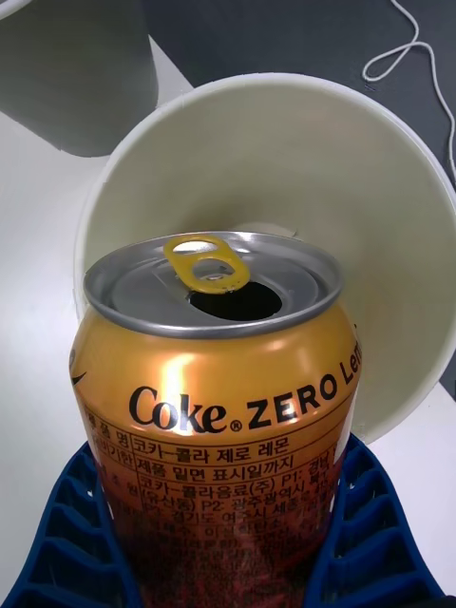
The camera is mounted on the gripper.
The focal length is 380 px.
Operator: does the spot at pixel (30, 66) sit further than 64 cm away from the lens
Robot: No.
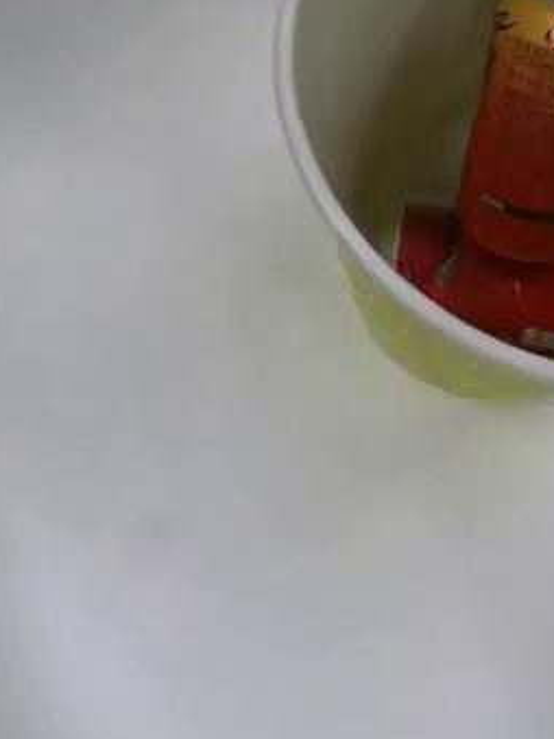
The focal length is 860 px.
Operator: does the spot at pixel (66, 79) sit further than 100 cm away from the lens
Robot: No.
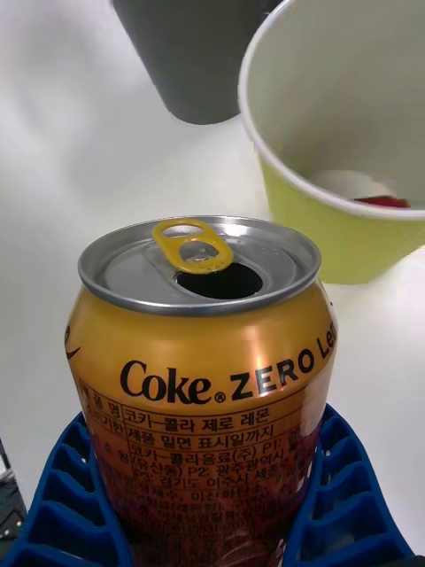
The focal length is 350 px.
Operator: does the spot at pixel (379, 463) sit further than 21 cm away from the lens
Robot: Yes.
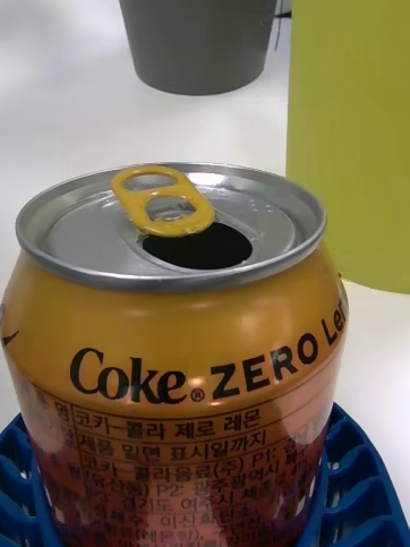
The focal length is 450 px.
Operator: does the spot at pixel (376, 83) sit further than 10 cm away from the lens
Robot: Yes.
